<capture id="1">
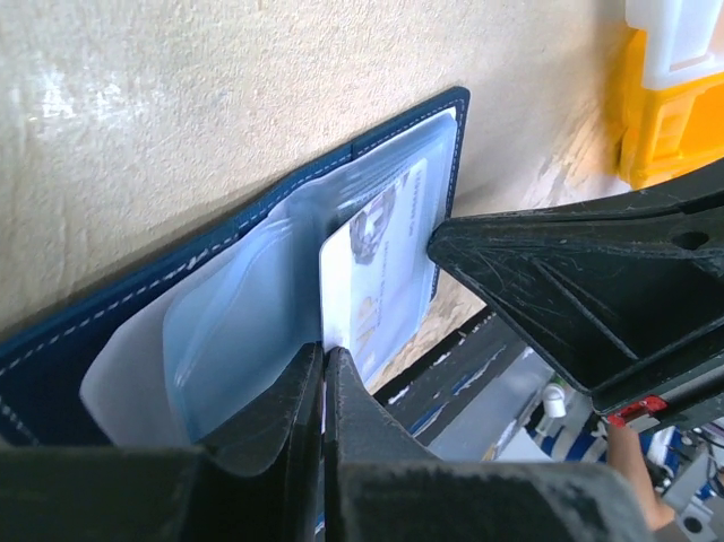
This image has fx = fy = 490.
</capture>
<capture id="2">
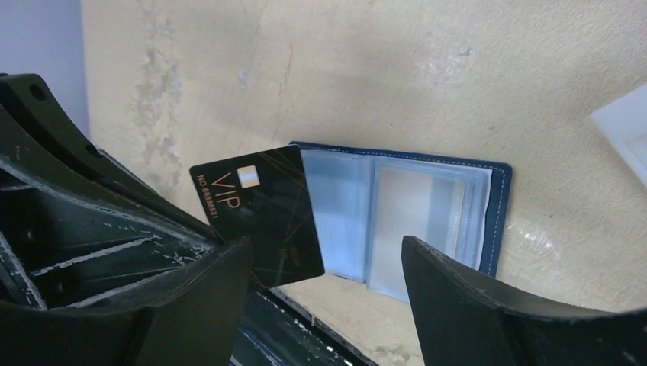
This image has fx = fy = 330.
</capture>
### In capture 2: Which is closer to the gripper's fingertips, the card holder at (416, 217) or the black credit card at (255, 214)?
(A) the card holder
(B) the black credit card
B

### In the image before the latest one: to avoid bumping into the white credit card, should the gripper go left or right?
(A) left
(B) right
A

